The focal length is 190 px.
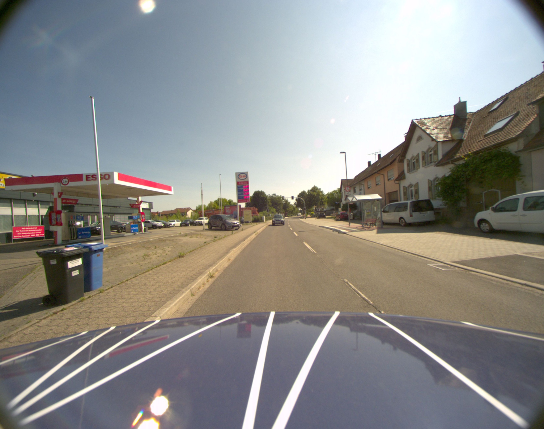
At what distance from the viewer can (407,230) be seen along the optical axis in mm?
12558

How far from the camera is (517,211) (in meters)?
7.60

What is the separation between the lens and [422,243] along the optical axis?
8.37 metres

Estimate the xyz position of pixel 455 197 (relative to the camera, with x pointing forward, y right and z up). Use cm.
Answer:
(1347, 1284, 134)

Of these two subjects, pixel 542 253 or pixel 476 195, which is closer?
pixel 542 253

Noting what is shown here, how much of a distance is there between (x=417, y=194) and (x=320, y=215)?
30201 mm

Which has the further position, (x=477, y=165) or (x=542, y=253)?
(x=477, y=165)

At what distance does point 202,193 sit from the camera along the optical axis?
19.2m

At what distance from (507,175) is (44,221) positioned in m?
36.8

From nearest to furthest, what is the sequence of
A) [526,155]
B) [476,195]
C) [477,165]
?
[526,155] → [477,165] → [476,195]

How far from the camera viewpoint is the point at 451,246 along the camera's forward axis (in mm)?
7422

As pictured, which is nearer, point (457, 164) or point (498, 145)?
point (498, 145)

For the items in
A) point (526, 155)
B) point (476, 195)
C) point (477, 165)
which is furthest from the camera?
point (476, 195)

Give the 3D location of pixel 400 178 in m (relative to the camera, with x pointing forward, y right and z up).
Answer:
(20.69, 13.81, 4.12)

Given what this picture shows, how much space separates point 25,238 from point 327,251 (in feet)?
86.8

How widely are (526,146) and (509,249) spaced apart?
692cm

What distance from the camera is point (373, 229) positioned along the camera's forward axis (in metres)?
14.3

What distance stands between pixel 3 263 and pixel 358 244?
51.9 ft

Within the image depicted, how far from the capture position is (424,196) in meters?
17.4

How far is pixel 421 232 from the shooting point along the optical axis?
11176mm

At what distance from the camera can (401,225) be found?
1580cm

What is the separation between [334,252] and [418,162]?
16.3 metres

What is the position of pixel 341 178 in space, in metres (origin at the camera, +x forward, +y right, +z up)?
(50.61, 18.12, 10.13)
